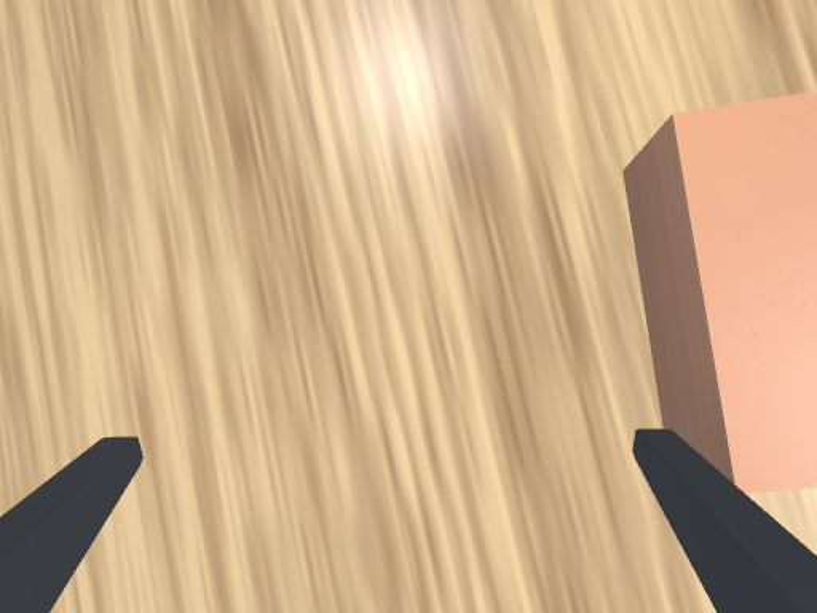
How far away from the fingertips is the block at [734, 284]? 7.7 centimetres
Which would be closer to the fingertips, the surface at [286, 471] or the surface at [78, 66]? the surface at [286, 471]
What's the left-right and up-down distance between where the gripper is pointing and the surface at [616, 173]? 6.1 centimetres to the right, 4.9 centimetres up
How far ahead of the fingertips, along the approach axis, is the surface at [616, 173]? 5.2 centimetres
